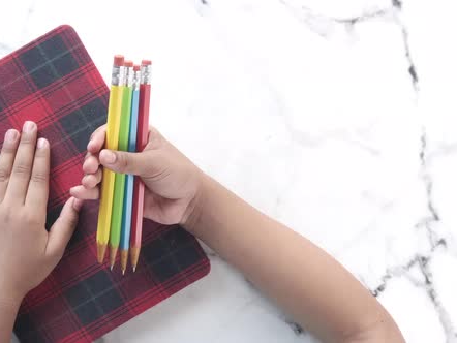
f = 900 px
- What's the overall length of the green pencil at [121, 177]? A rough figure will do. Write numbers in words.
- seven inches
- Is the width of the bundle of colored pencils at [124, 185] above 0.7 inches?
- yes
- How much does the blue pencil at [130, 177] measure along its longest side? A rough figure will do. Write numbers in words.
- seven inches
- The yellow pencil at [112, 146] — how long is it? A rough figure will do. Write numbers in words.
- seven inches
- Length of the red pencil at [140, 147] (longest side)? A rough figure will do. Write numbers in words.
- seven inches
